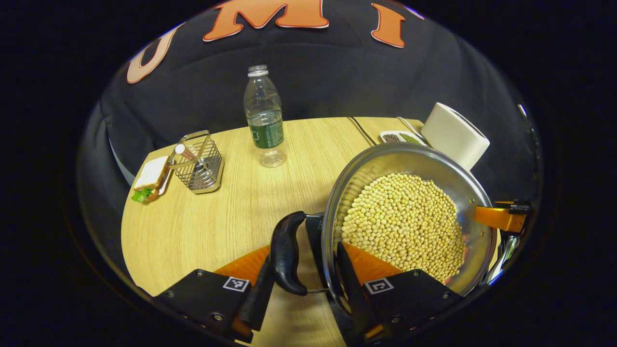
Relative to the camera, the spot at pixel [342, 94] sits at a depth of forty-two centimetres.
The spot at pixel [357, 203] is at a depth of nineteen centimetres.
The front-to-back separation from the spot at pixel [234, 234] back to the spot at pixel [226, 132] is twenty centimetres.
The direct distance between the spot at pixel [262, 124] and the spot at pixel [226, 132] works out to twenty-six centimetres.
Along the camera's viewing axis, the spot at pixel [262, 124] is twenty-three centimetres out.
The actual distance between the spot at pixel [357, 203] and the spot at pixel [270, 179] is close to seventeen centimetres.
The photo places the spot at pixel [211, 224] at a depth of twenty-two centimetres.
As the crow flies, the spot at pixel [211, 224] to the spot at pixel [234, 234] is five centimetres.
